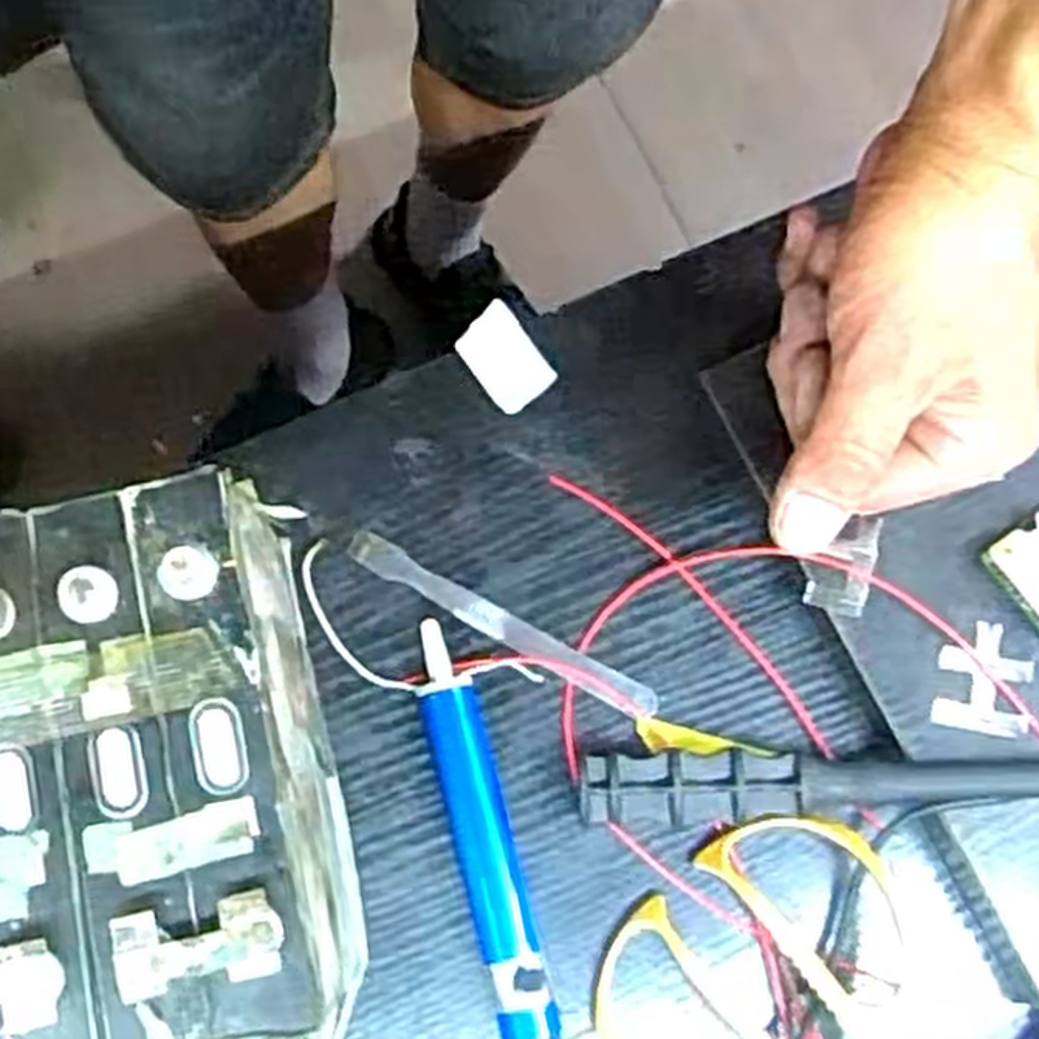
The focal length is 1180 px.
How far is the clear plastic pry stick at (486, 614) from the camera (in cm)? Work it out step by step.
Endpoints: (352, 540), (657, 713)
Physical span: about 12.3 cm
Apparent span = sqrt((657 - 352)^2 + (713 - 540)^2) = 351 px
Distance = focal length * physical span / apparent span = 1180 * 12.3 / 351 = 41.4 cm
